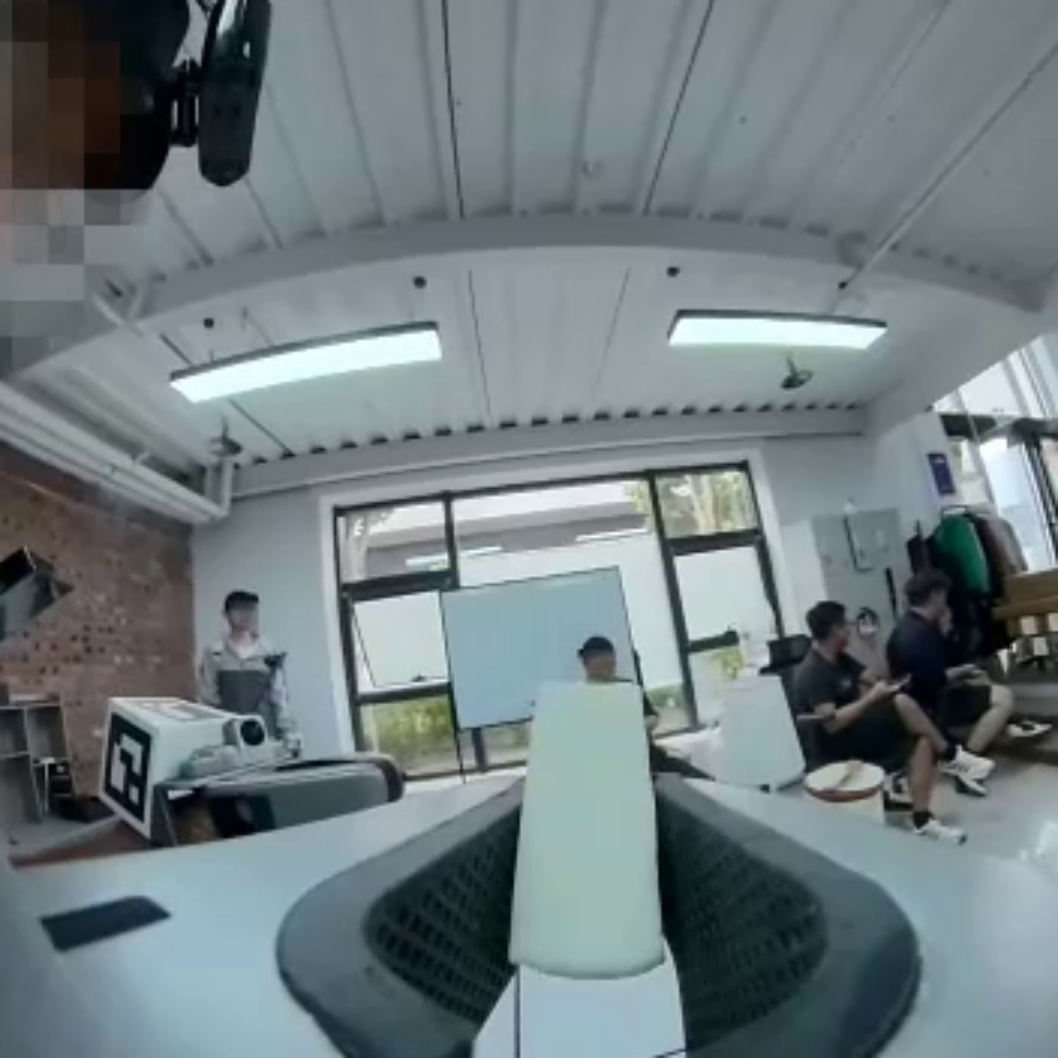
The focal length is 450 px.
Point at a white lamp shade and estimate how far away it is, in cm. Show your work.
Pixel: (758, 752)
Edge pixels: (719, 730), (795, 730)
Span in the image = 795 - 719 = 76 px
True span ~ 13.6 cm
Distance from the camera = focal length * true span / span in the image = 450 * 13.6 / 76 = 80.5 cm
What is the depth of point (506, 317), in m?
2.115
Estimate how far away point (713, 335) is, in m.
1.934
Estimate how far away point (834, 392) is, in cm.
346.8
